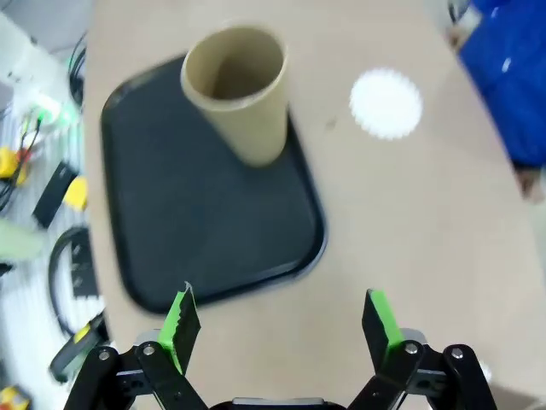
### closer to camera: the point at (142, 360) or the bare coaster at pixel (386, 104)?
the point at (142, 360)

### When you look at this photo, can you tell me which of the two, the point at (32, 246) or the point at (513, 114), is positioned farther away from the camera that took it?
the point at (32, 246)

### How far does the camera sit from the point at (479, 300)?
31.9 centimeters

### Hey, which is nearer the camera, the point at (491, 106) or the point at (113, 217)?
the point at (113, 217)

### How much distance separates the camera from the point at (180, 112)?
39.5 centimeters

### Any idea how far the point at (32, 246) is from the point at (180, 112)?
46.1 centimeters

